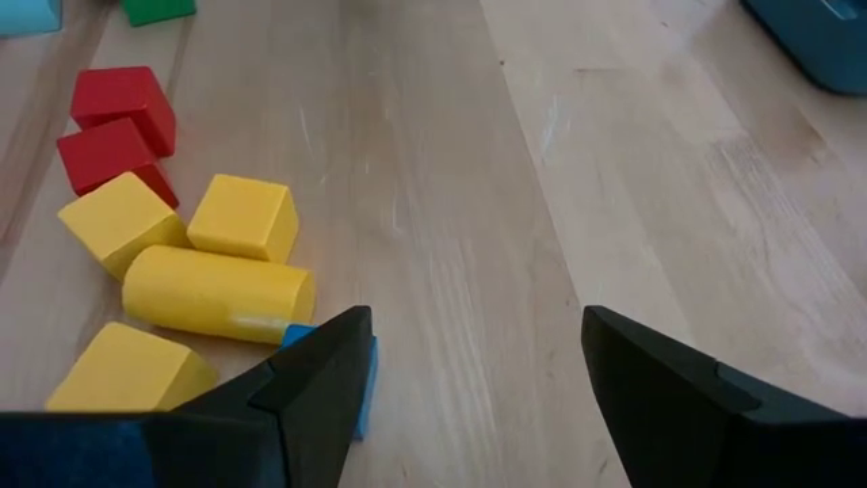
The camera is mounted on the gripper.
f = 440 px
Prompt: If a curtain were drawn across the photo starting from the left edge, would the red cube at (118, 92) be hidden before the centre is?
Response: yes

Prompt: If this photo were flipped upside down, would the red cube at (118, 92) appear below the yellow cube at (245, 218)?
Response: yes

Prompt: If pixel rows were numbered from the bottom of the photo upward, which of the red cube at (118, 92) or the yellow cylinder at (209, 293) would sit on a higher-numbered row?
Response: the red cube

